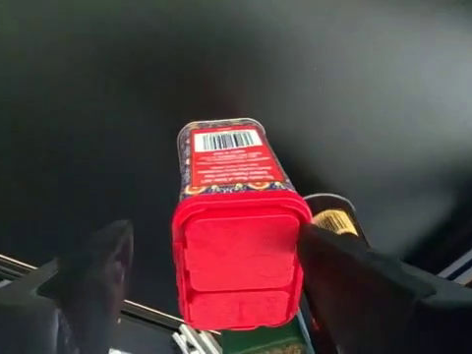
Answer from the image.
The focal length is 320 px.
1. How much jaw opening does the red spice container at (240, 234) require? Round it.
0.04 m
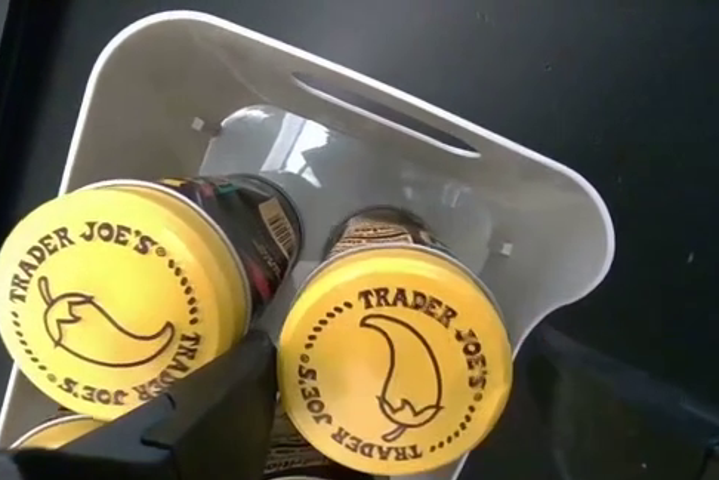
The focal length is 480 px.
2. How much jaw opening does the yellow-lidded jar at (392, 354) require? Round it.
0.04 m
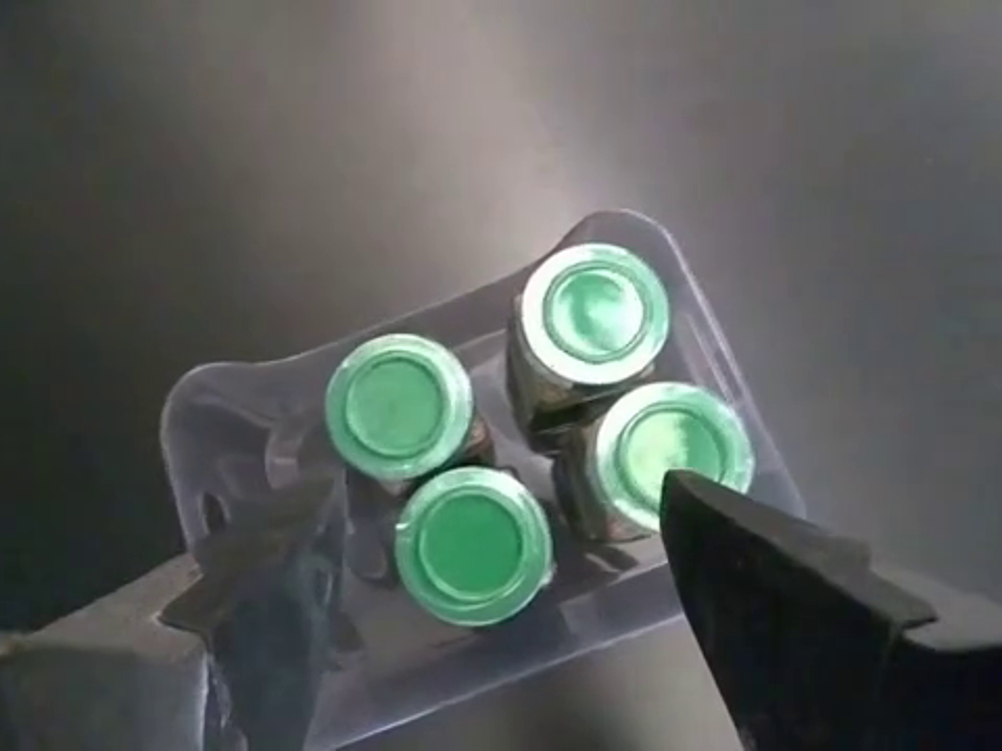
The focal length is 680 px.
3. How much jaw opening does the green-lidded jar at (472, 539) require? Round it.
0.04 m
